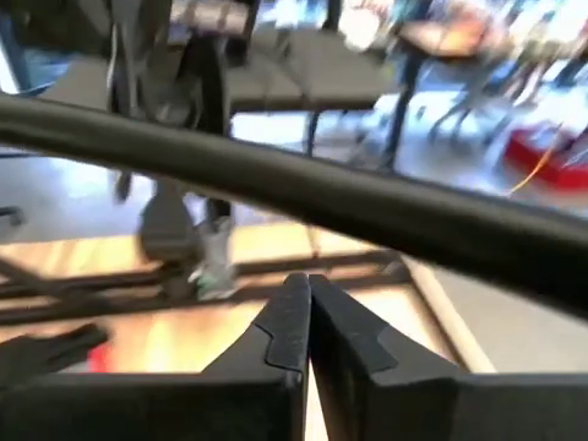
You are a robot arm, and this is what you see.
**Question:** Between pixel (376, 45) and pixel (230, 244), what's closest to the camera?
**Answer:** Pixel (230, 244)

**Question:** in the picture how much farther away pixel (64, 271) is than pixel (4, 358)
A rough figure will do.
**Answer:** 185 mm

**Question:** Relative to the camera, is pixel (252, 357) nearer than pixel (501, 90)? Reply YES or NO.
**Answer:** YES

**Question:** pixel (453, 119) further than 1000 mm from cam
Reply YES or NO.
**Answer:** YES

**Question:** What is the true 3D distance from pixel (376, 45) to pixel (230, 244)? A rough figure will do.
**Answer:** 2280 mm

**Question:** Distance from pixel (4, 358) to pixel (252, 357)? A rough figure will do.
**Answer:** 541 mm

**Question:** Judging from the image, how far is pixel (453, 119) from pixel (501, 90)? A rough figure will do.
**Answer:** 386 mm

